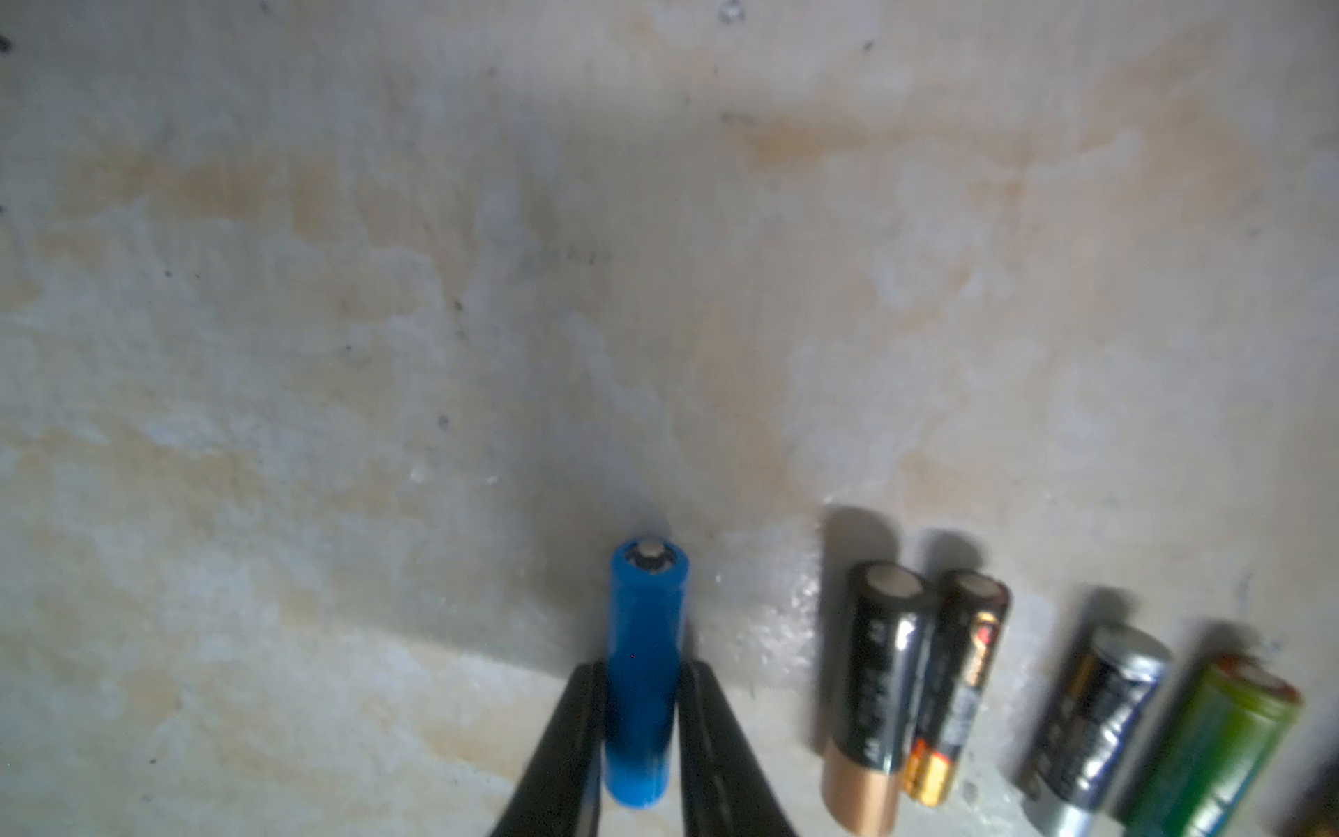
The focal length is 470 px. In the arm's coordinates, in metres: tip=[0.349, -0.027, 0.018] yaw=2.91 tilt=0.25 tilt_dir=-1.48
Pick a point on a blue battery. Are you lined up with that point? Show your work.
Blue battery: at (646, 651)
Where the gripper would land: (654, 684)
Offset right in the image: about 0.000 m
Offset up in the image: about 0.017 m
Image right, in the arm's axes = (cos(yaw), sin(yaw)) = (cos(2.91), sin(2.91)) = (-0.973, 0.230)
Image up, in the arm's axes = (-sin(yaw), cos(yaw)) = (-0.230, -0.973)
Move = offset right * image right + offset up * image up = 0.000 * (-0.973, 0.230) + 0.017 * (-0.230, -0.973) = (-0.004, -0.017) m
New position = tip + move = (0.349, -0.027) + (-0.004, -0.017) = (0.345, -0.044) m
Length of the move = sqrt((-0.004)^2 + (-0.017)^2) = 0.017 m
Lined up (within 0.02 m)? 0.017 < 0.02, so yes
